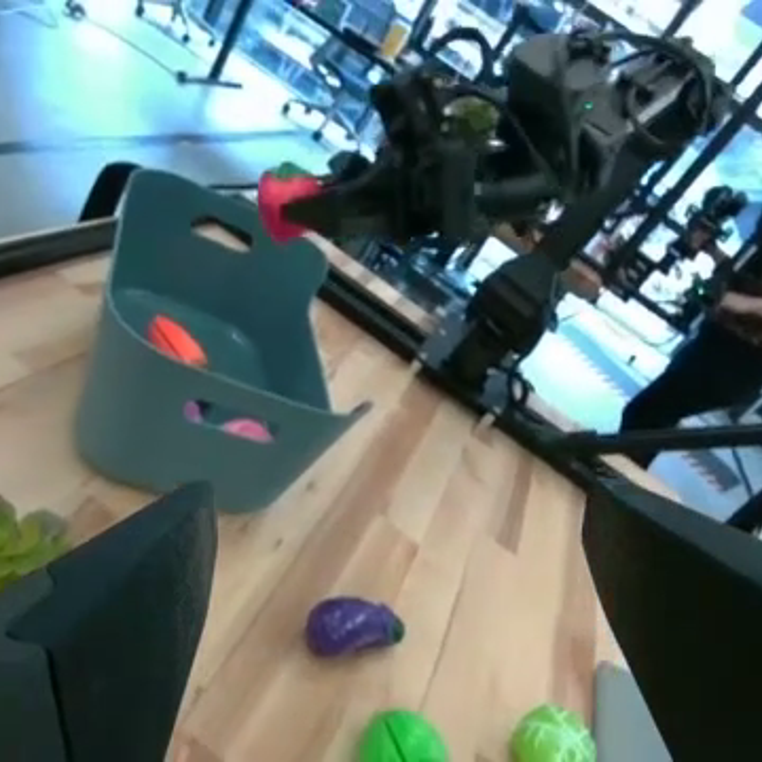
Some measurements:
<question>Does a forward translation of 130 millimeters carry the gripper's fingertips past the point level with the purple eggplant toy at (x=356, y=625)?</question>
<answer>nope</answer>
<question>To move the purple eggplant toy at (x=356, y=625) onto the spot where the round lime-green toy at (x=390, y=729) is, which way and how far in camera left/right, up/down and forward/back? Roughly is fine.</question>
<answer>16 millimeters to the right, 35 millimeters down, 61 millimeters back</answer>
